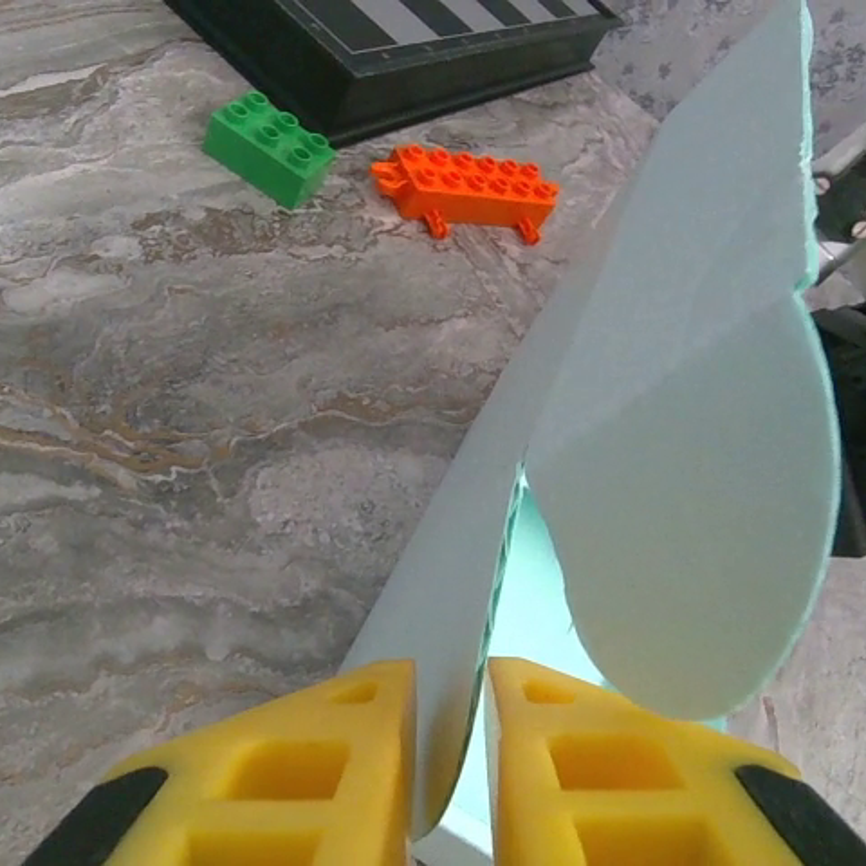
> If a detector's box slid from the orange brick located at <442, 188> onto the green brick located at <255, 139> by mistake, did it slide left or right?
left
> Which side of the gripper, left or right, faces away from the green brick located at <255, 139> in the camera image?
right
